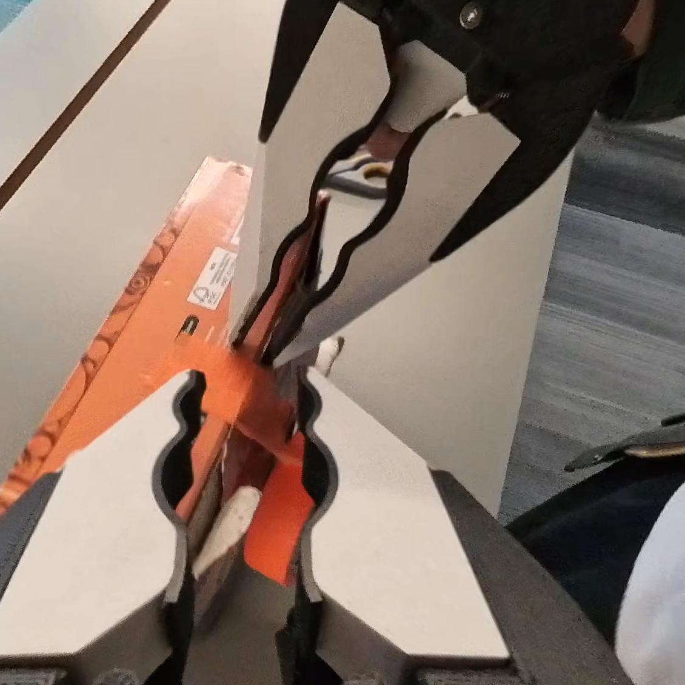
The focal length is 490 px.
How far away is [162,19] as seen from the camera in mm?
729

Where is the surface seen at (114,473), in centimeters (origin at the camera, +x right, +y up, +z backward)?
(-4.4, -2.5, -8.5)

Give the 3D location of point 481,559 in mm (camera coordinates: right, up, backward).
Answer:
(21, -35, -77)

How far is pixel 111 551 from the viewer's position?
0.222 ft

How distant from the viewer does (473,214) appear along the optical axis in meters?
0.171

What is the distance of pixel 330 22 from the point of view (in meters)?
0.157

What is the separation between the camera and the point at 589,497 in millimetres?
441

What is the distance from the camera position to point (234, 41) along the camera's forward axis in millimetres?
726

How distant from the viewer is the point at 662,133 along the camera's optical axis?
2065 mm

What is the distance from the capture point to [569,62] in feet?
0.534

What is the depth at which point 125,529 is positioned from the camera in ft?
0.237

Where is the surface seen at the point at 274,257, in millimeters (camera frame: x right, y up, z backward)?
(-24, 26, -167)
